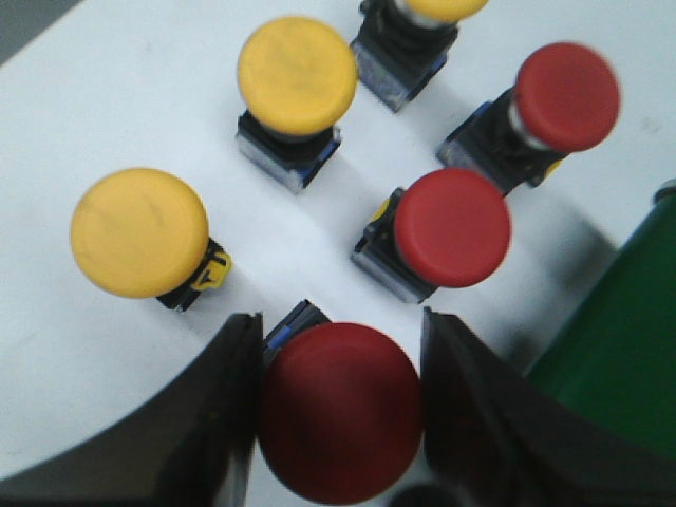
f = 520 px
1. Which one is farther, camera-wise: the spot at (x=418, y=204) or the spot at (x=455, y=133)?
The spot at (x=455, y=133)
2. Between the spot at (x=17, y=182) and the spot at (x=154, y=183), which is nearer the lens?
The spot at (x=154, y=183)
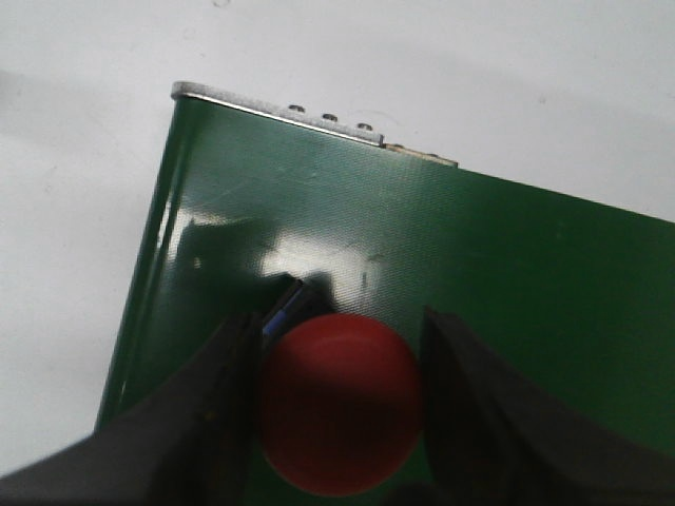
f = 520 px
3. Which one is farther, camera-wise: the spot at (x=121, y=76) or the spot at (x=385, y=489)?
The spot at (x=121, y=76)
4. Between the spot at (x=467, y=154) and the spot at (x=155, y=304), which is nearer the lens?
The spot at (x=155, y=304)
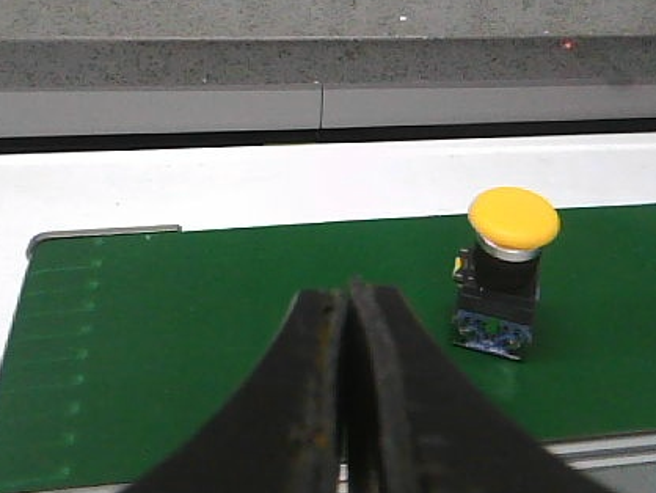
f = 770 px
5. Between the spot at (x=372, y=311) and the spot at (x=18, y=157), which is nearer the lens?
The spot at (x=372, y=311)
